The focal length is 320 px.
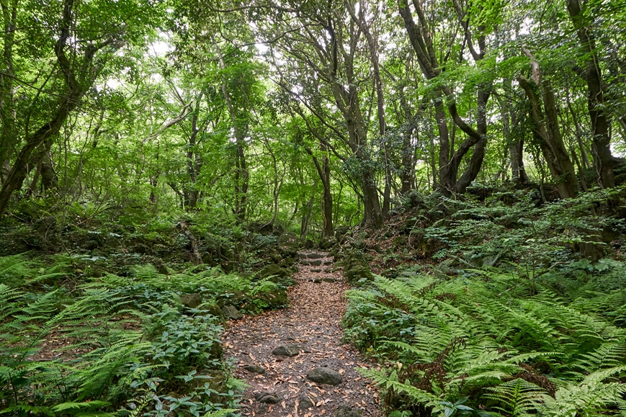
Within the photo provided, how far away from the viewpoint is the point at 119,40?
30.3 ft

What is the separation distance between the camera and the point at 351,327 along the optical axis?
17.9 ft

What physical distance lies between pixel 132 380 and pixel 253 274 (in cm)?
523

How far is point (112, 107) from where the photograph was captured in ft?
24.6

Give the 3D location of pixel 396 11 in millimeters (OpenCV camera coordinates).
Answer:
(3421, -8081, 13065)

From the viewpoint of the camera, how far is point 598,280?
5143mm

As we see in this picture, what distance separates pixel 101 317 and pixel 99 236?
15.7ft

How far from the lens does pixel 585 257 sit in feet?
20.7

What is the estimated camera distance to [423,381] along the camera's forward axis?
304 centimetres

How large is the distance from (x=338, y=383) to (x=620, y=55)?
10.3m

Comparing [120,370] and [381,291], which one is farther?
[381,291]

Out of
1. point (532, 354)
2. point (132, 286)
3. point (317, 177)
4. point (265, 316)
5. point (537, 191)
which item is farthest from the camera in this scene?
point (317, 177)

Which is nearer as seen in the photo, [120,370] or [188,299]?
[120,370]

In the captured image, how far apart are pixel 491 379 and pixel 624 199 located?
32.8 feet

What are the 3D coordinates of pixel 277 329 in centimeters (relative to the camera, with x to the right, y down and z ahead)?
(-64, 220, 570)

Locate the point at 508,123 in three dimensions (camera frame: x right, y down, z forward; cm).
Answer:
(691, -300, 1126)

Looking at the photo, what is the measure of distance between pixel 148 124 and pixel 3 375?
1594 centimetres

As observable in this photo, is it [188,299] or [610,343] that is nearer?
[610,343]

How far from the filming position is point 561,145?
6.43 meters

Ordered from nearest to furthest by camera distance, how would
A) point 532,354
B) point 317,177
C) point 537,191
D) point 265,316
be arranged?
point 532,354 → point 265,316 → point 537,191 → point 317,177

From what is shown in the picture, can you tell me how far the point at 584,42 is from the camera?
7094 millimetres

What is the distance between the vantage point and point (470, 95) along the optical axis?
9.68 metres

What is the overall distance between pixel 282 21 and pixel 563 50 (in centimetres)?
1025
